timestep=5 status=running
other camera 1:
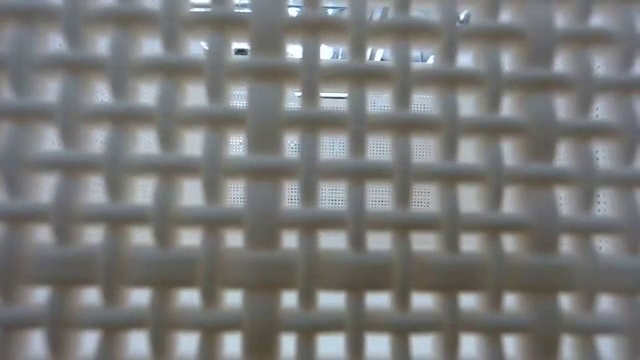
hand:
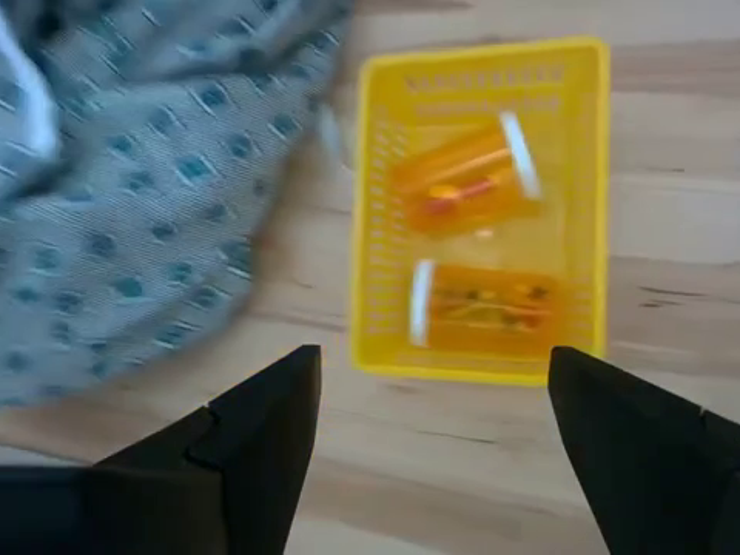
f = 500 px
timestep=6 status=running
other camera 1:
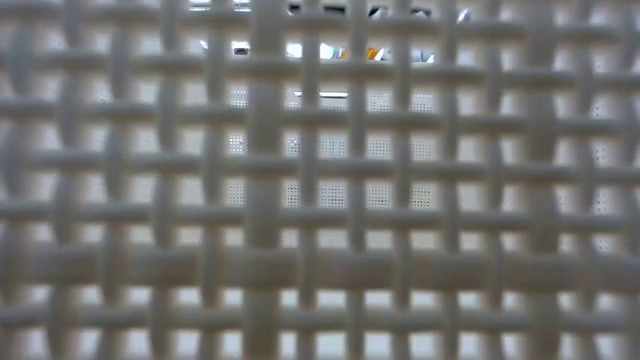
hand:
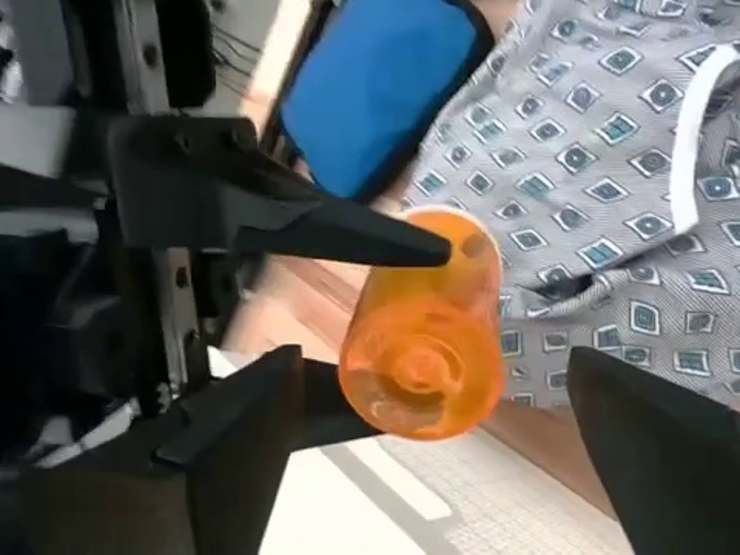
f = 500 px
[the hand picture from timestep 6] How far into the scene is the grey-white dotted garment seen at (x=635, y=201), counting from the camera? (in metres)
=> 0.279
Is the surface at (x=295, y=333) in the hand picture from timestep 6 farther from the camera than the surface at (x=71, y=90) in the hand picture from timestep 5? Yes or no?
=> Yes
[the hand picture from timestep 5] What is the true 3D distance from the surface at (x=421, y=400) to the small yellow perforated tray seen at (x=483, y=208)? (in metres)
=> 0.113
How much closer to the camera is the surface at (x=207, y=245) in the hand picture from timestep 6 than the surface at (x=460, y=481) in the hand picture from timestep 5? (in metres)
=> 0.151
